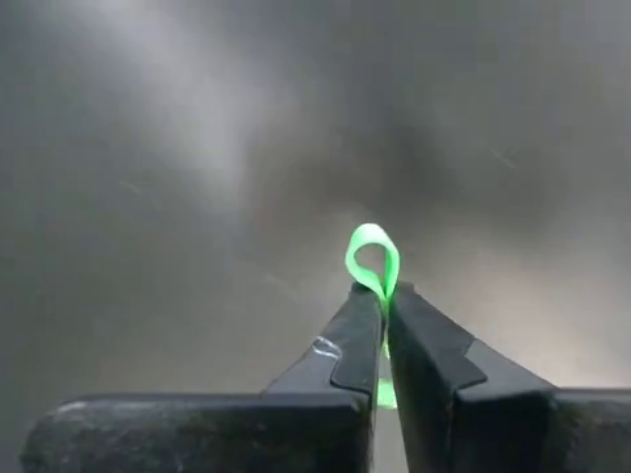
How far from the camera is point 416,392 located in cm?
7.5

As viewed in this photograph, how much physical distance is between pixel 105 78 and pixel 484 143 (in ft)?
0.467

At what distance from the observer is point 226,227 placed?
0.563ft

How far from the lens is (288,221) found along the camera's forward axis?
0.166m

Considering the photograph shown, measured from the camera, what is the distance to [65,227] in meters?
0.185

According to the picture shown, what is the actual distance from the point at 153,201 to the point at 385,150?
3.69 inches

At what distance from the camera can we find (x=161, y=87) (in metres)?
0.163

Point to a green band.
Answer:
(372,256)

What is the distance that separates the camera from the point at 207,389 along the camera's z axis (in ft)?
0.628

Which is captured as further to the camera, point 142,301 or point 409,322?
point 142,301

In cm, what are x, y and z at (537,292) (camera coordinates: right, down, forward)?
(8.4, 2.1, 15.4)

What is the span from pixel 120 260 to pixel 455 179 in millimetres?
139

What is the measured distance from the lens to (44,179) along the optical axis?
182mm

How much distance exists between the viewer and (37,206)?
18.5 centimetres

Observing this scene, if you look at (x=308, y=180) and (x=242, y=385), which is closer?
(x=308, y=180)

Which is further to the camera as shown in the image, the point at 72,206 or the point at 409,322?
the point at 72,206

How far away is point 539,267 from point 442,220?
1.59 inches

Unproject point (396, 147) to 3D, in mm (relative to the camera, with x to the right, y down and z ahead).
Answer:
(29, -32, 152)
